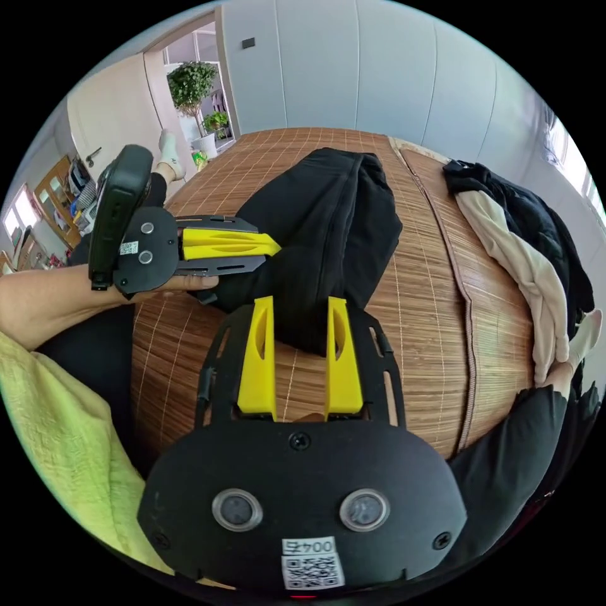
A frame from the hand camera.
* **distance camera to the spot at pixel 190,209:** 40 cm
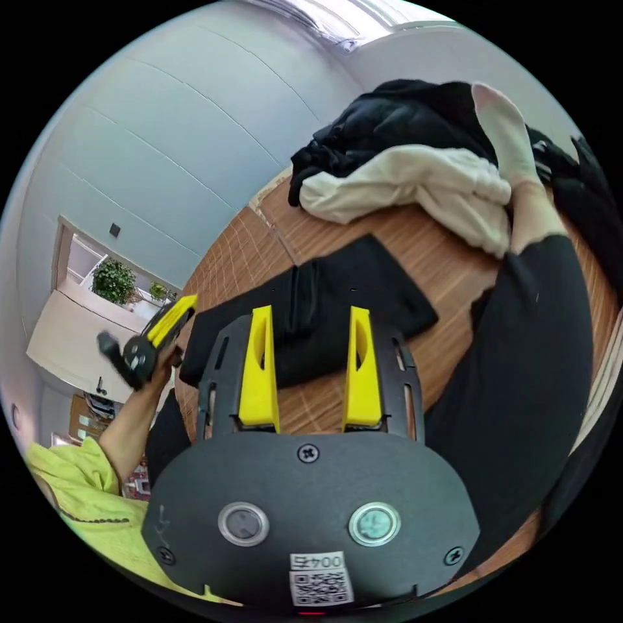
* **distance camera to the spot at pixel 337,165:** 46 cm
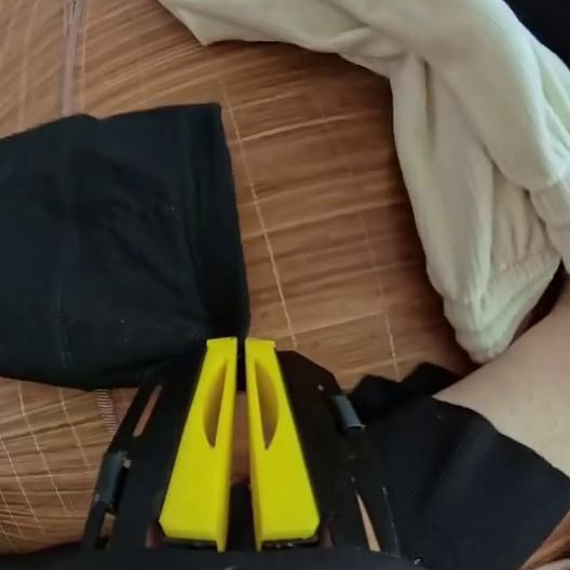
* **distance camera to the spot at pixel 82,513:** 19 cm
